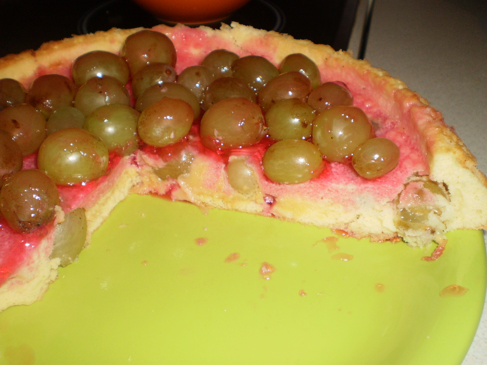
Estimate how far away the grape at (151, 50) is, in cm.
24.4
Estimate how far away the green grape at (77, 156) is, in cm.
19.1
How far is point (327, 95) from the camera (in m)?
0.223
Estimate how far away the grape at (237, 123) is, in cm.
21.0
